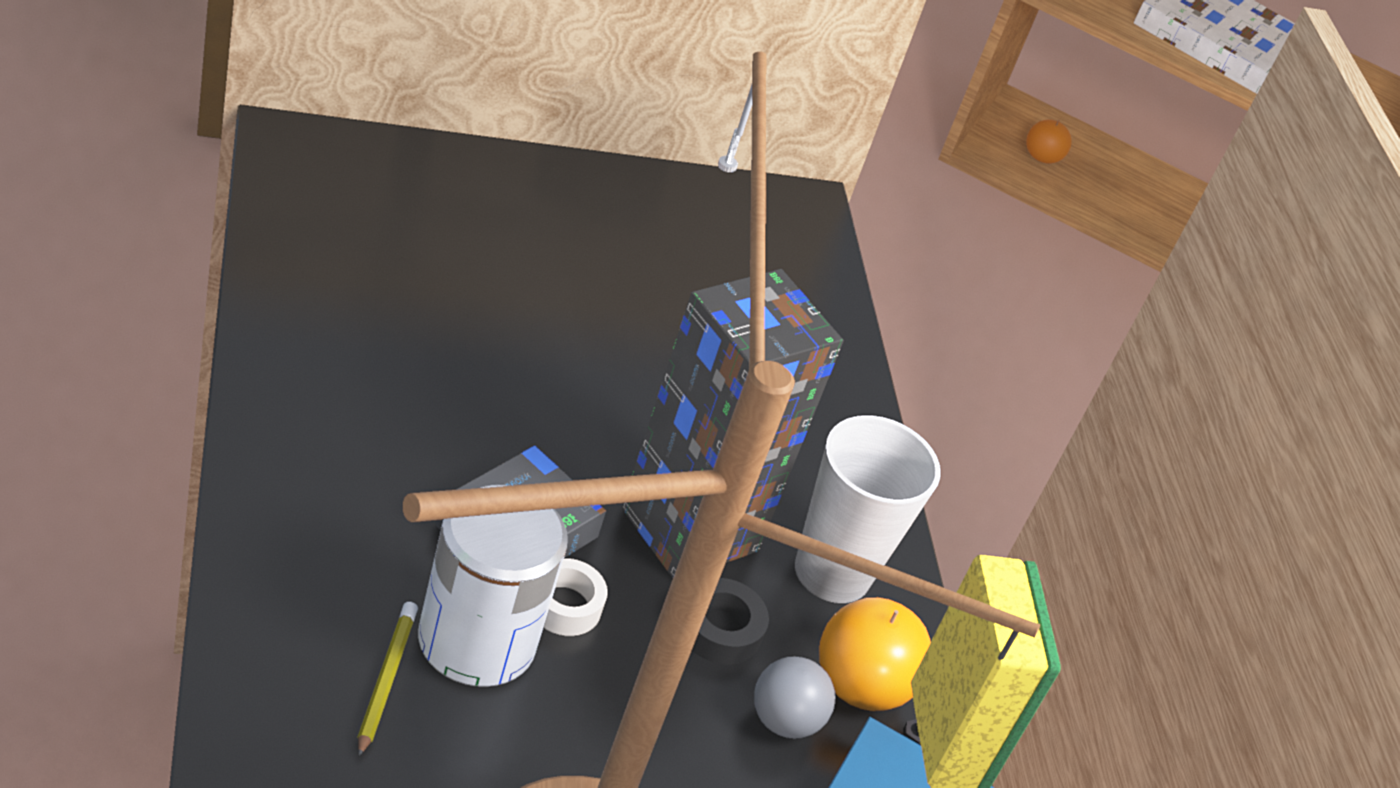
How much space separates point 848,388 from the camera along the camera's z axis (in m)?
1.47

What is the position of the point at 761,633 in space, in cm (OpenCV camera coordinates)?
(4.0, 15.4, 124.7)

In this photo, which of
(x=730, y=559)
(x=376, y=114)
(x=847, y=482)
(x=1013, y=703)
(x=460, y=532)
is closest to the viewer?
(x=1013, y=703)

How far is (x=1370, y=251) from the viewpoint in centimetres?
146.9

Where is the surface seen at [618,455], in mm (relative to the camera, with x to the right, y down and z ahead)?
(-57, 43, 1356)

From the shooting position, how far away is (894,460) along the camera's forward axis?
1290 millimetres

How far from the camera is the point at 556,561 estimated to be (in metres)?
1.13

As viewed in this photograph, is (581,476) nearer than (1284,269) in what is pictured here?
Yes

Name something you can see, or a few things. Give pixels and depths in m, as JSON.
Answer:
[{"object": "pencil", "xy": [386, 676], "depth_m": 1.166}]

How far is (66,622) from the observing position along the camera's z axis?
2.00m

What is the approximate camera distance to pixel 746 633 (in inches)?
48.99

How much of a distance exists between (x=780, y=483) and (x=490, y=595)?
237mm

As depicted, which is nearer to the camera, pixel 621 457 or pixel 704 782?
pixel 704 782

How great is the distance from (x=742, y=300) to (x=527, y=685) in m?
0.27

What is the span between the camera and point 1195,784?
164.4cm

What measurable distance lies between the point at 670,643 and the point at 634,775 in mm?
112

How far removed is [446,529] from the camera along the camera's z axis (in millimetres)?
1128

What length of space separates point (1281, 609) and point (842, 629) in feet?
1.62
